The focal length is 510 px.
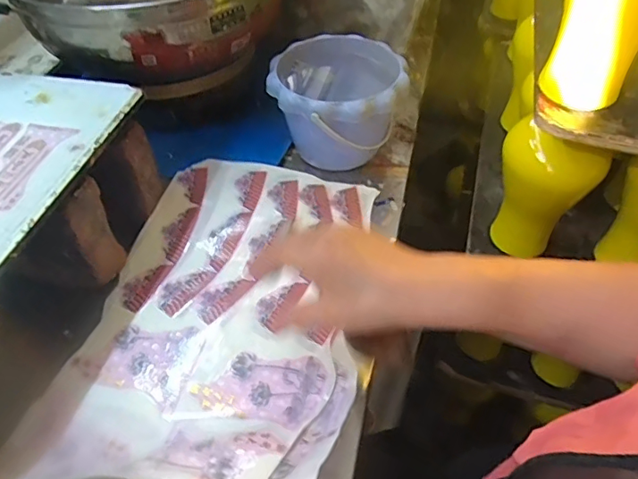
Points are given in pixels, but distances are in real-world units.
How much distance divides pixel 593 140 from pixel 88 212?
1.453 feet

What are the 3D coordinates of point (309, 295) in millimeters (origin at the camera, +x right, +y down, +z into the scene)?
(-7, 42, 382)

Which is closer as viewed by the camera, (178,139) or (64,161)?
(64,161)

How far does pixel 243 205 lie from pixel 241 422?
249mm

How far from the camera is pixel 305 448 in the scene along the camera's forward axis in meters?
0.37

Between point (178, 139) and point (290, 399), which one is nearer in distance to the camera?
point (290, 399)

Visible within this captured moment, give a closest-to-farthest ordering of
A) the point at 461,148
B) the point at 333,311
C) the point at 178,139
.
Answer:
the point at 333,311
the point at 178,139
the point at 461,148

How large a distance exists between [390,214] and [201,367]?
10.50 inches

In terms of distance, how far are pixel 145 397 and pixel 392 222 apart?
31.1 centimetres

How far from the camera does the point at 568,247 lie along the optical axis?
26.23 inches

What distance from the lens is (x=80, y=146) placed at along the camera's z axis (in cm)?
45.9

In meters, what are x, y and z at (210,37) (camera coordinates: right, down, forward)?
(-0.115, -0.214, 0.542)

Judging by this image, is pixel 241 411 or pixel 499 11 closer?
pixel 241 411

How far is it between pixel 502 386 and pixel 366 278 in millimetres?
520

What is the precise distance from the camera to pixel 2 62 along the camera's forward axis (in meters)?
0.75

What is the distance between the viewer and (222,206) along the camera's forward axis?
22.98 inches

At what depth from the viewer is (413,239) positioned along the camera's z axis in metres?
1.13

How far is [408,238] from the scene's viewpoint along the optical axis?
1134 millimetres

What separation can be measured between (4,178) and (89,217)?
2.92 inches

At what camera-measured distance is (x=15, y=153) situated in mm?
457

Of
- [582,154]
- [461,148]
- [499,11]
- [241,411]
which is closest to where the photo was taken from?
[241,411]

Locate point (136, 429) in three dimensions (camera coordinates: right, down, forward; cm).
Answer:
(-14.7, 15.3, 41.2)

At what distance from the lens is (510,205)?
55.7 centimetres
